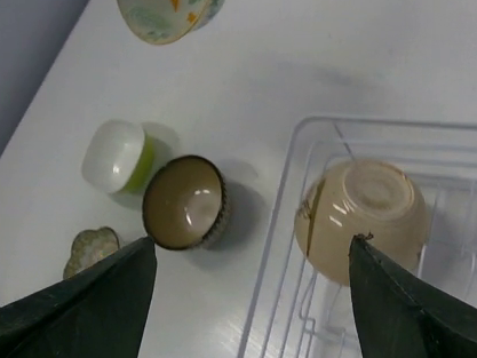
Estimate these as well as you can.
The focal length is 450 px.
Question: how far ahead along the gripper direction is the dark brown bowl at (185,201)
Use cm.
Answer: 27.1 cm

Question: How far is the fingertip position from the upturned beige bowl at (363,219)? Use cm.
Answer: 21.2 cm

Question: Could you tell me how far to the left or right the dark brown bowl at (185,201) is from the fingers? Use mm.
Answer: 98 mm left

